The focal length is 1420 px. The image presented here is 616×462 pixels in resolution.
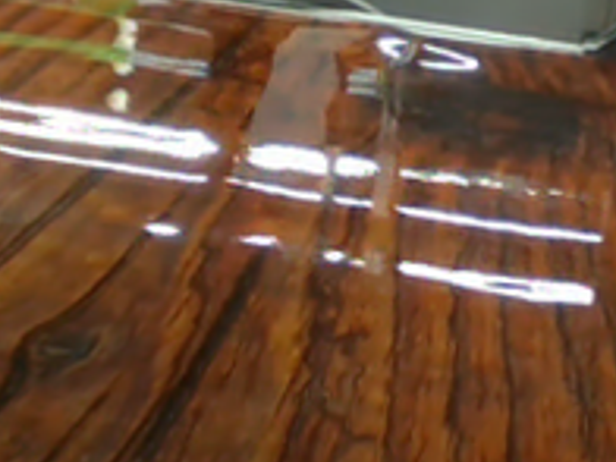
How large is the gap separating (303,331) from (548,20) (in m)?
1.948

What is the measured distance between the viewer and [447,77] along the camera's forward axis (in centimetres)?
86.0

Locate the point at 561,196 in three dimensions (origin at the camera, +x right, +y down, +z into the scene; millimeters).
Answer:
(125, -17, 696)

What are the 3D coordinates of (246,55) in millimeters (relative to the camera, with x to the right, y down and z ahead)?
(-36, -105, 857)

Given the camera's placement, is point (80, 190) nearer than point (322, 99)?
Yes

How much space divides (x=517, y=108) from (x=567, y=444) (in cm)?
37.0

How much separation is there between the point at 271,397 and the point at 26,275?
0.409 ft

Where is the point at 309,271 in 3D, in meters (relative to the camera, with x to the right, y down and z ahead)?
(0.001, 0.017, 0.586)

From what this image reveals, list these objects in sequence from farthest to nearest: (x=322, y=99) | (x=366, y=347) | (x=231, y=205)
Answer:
(x=322, y=99), (x=231, y=205), (x=366, y=347)

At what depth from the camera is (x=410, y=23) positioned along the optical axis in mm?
965

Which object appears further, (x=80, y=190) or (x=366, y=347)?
(x=80, y=190)

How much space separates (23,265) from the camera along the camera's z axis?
22.34 inches

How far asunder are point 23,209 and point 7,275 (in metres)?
0.067

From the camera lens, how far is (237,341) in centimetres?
52.6

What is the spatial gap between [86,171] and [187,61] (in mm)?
185

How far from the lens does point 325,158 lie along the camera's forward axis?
71.2 cm

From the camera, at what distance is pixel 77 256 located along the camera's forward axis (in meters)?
0.578

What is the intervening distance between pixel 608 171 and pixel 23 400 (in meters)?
0.372

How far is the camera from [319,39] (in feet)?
2.985

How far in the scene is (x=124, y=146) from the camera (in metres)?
0.698

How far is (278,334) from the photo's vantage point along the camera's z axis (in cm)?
53.4

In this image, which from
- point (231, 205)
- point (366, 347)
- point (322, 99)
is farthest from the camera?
point (322, 99)
